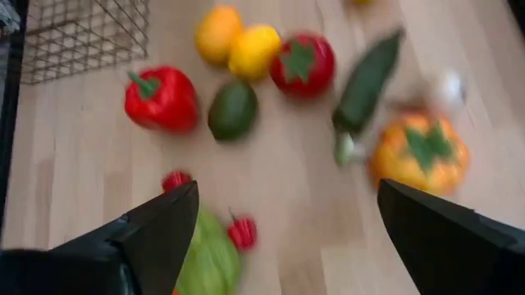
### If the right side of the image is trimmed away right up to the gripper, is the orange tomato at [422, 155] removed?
Yes

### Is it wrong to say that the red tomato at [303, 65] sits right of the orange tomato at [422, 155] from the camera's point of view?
Yes

